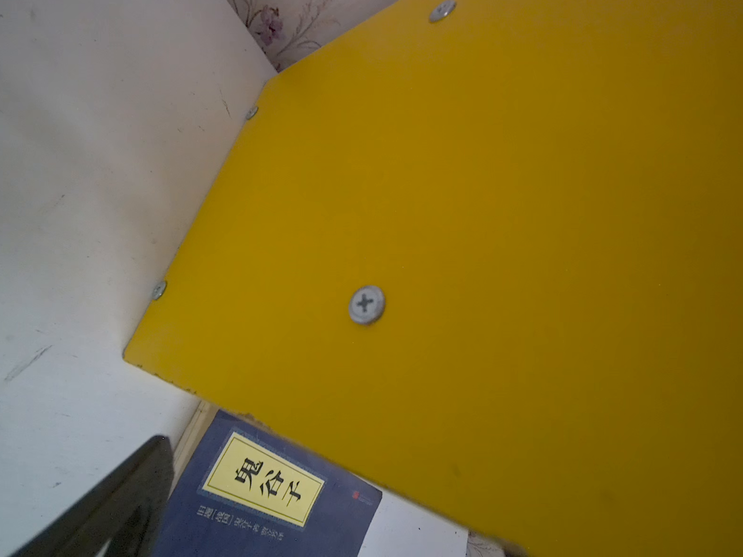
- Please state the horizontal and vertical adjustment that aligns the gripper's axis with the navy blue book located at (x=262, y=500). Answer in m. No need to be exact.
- Left by 0.04 meters, down by 0.13 meters
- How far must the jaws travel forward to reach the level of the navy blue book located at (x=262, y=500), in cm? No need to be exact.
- 6 centimeters
